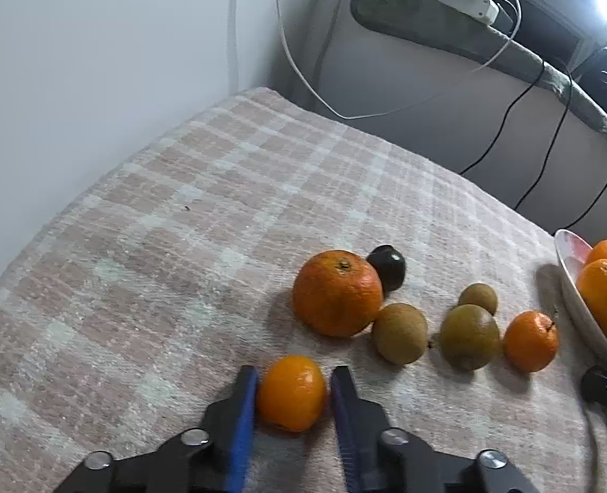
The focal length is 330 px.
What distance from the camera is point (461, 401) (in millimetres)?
132

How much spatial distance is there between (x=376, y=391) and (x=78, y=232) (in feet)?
0.548

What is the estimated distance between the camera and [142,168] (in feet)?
0.642

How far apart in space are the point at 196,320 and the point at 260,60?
0.330 meters

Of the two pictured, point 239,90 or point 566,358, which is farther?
point 239,90

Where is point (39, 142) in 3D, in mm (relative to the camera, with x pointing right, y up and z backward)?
(-134, 60, -121)

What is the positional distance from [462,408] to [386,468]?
0.291 ft

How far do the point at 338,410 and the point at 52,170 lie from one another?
184mm

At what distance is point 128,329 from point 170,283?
0.030m

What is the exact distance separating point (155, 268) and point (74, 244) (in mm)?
51

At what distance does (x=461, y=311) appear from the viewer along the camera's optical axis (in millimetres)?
152

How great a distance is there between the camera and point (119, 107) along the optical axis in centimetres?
17.2

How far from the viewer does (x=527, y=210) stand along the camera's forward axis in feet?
1.455

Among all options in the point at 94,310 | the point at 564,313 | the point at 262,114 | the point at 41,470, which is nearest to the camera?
the point at 41,470

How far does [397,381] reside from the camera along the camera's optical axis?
13.2 centimetres

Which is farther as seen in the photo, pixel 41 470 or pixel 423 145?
pixel 423 145

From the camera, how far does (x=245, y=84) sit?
336 millimetres

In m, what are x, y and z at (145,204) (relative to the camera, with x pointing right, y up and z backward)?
(-0.090, 0.026, -0.171)

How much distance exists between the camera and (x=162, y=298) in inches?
5.17

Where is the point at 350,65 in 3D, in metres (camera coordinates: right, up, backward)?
(0.071, 0.274, -0.433)

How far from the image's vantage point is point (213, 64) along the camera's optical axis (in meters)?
0.254

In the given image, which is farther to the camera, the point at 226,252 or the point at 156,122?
the point at 156,122

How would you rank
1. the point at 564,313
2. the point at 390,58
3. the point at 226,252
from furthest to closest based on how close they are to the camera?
the point at 390,58, the point at 564,313, the point at 226,252
